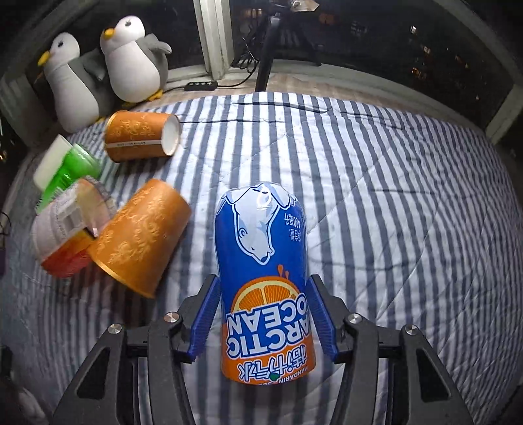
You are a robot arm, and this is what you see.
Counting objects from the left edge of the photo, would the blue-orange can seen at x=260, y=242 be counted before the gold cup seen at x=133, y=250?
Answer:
no
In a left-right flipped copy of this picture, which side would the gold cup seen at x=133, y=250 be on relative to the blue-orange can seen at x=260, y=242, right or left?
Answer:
right
